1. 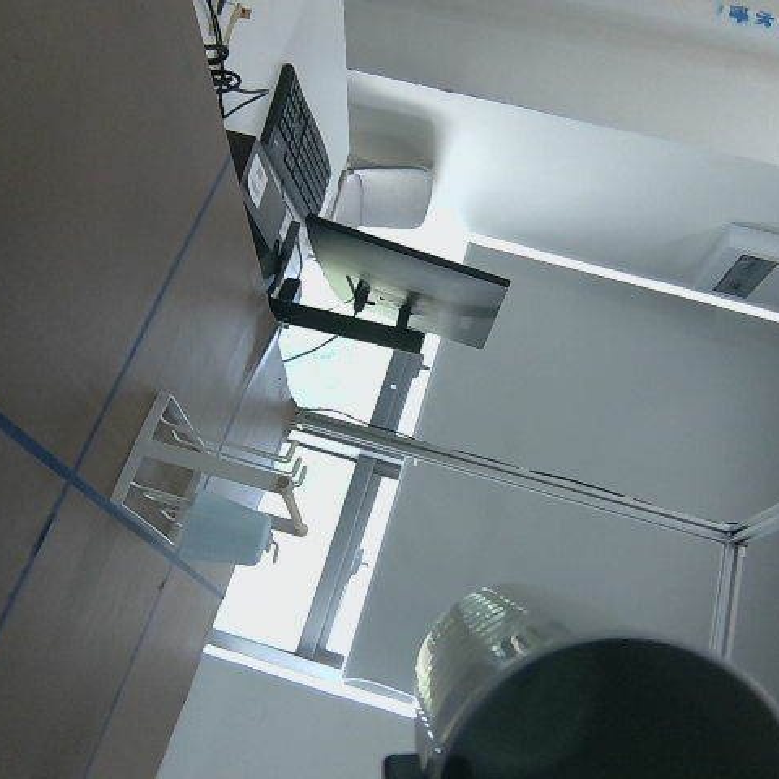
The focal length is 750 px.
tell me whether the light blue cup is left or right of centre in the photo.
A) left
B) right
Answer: A) left
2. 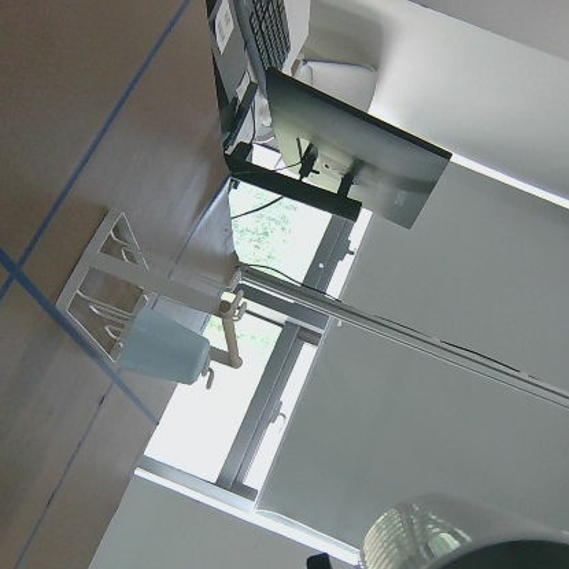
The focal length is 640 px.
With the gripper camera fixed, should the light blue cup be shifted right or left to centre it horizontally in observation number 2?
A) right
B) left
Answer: A) right
